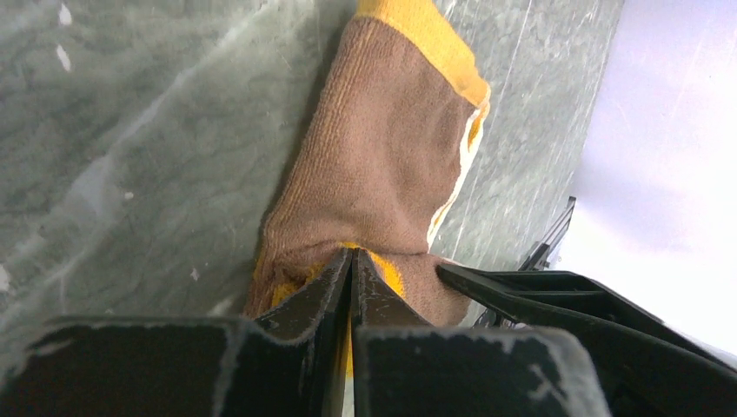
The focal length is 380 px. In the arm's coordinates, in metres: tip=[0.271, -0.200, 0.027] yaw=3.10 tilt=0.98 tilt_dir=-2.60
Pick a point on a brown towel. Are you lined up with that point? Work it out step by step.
Brown towel: at (390, 145)
Where the gripper would land, going straight down: (308, 235)
Error right in the image ≈ 0.029 m
Error up in the image ≈ 0.037 m
Image right, in the arm's axes = (cos(yaw), sin(yaw)) = (cos(3.10), sin(3.10)) = (-0.999, 0.042)
Image up, in the arm's axes = (-sin(yaw), cos(yaw)) = (-0.042, -0.999)
Move = error right × image right + error up × image up = 0.029 × (-0.999, 0.042) + 0.037 × (-0.042, -0.999) = (-0.031, -0.036) m
New position = tip + move = (0.271, -0.200) + (-0.031, -0.036) = (0.240, -0.236) m
Distance to move = √((-0.031)² + (-0.036)²) = 0.048 m
Lined up (within 0.02 m)? 0.048 ≥ 0.02, so no
